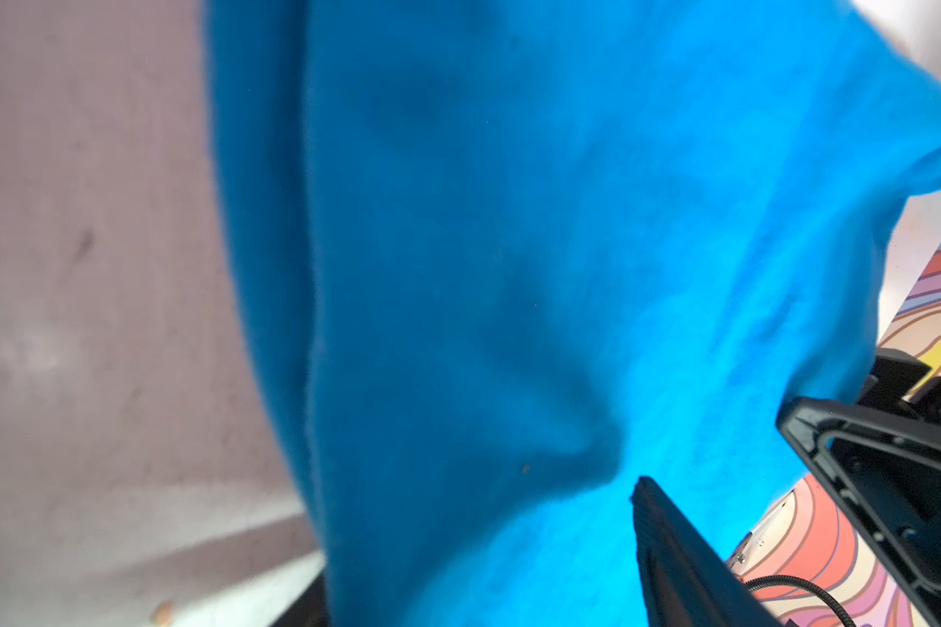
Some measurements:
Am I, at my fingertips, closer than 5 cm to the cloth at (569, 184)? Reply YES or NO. NO
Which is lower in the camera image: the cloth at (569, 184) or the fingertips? the fingertips
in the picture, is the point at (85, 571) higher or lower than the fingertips lower
